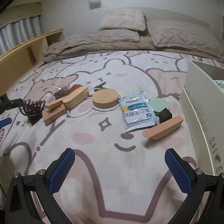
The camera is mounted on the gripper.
1. Is the point at (x=153, y=161) nearer than 30 centimetres to the camera or not? Reply YES or NO.
YES
2. If you measured straight from the round wooden lid near (x=104, y=98) to the green disc near (x=159, y=105) with a ruler, what would you get? Report lengths in cm. Spell it out.
Thirteen centimetres
3. From where this photo was taken, how far away is the round wooden lid near (x=104, y=98)? Report lengths in cm. Spell it out.
Twenty-six centimetres
4. farther from camera: the blue-white sachet near (x=137, y=111) or the wooden brush near (x=163, y=127)?
The blue-white sachet
5. Which is farther from the spot the photo was taken from, the white box near (x=204, y=120) or the green disc near (x=159, y=105)?
The green disc
6. Is the folded beige blanket near (x=119, y=39) less than 49 centimetres from the camera? Reply YES or NO.
NO
